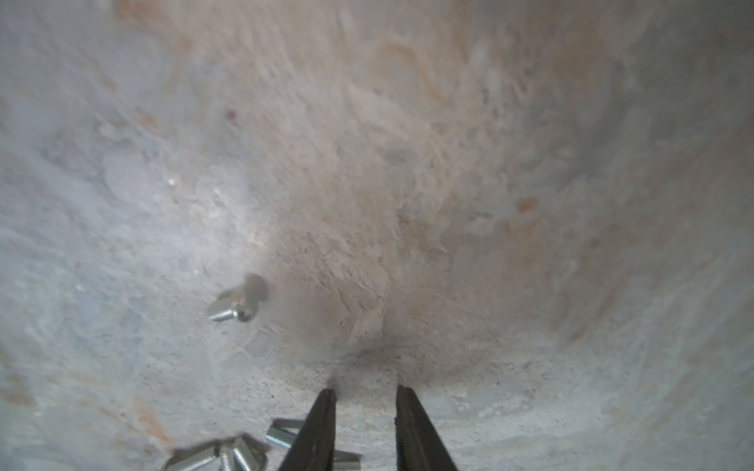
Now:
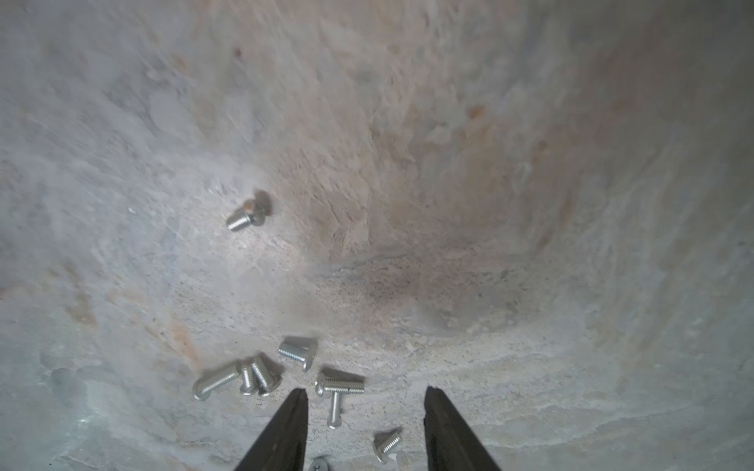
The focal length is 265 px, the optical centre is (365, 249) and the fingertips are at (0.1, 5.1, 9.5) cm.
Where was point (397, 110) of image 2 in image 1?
[434, 197]
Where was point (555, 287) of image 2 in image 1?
[578, 377]
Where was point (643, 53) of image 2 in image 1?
[726, 156]
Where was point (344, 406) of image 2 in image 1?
out of view
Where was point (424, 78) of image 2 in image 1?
[471, 164]
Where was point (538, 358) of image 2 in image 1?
[548, 438]
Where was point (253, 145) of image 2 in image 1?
[246, 223]
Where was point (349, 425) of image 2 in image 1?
out of view
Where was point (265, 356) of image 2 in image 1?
[249, 437]
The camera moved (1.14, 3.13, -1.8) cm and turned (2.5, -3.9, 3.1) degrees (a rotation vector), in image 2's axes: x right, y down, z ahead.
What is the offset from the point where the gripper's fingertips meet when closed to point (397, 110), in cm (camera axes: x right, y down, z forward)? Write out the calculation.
In image 1: (434, 197)
Lens distortion: small
With the camera's turn undone = (434, 197) rotated by (-2.5, 3.9, -3.1) degrees = (450, 204)
Disparity in y = 204 − 110 = 94 px
Pixels from centre = 204 − 249 = -45 px
Depth = (focal length × move down − pixels from centre × move ahead) ÷ disparity = (265 × 3.13 − (-45) × (-1.8)) ÷ 94 = (829.45 − 81) ÷ 94 = 748.45 ÷ 94 = 8.0 cm
Right of the camera ≈ 1.0 cm
Down from the camera ≈ -3.9 cm
Offset = (right, down, depth) − fingertips = (1.0, -3.9, 8.0) − (0.1, 5.1, 9.5) = (0.9, -9.0, -1.5) cm
Is that point where the fingertips would close? no
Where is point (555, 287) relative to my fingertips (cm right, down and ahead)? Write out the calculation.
In image 1: (578, 377)
Lens distortion: small
With the camera's turn undone = (578, 377) rotated by (-2.5, 3.9, -3.1) degrees = (623, 387)
Disparity in y = 387 − 287 = 100 px
Pixels from centre = 387 − 249 = 138 px
Depth = (focal length × move down − pixels from centre × move ahead) ÷ disparity = (265 × 3.13 − 138 × (-1.8)) ÷ 100 = (829.45 − (-248.4)) ÷ 100 = 1077.85 ÷ 100 = 10.8 cm
Right of the camera ≈ 7.8 cm
Down from the camera ≈ 1.4 cm
Offset = (right, down, depth) − fingertips = (7.8, 1.4, 10.8) − (0.1, 5.1, 9.5) = (7.7, -3.7, 1.3) cm
Is that point where the fingertips would close? no
